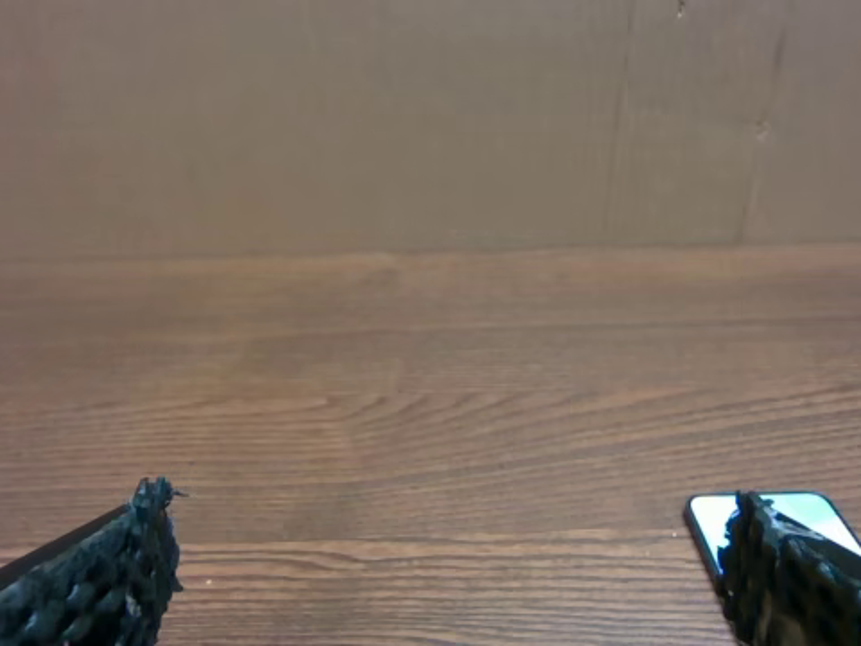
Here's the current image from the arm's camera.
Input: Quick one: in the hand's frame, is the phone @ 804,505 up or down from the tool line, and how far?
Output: 14.6 centimeters down
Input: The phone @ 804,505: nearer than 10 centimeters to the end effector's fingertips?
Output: no
